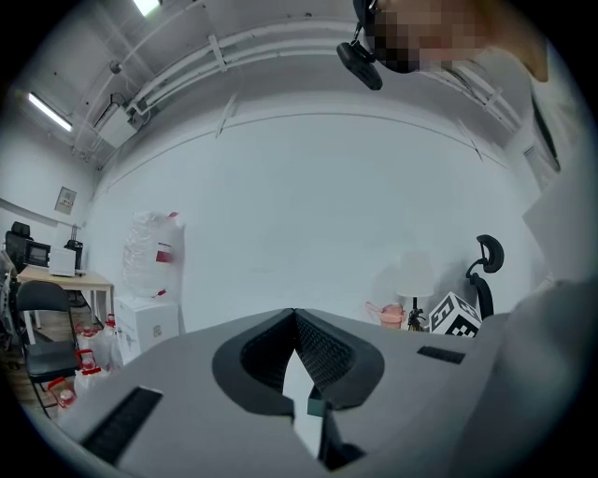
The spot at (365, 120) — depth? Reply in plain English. Depth: 80.6cm.
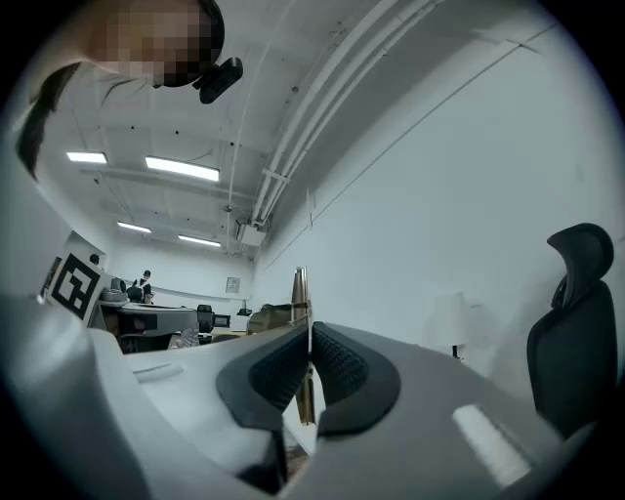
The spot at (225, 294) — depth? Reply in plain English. Depth: 503.5cm.
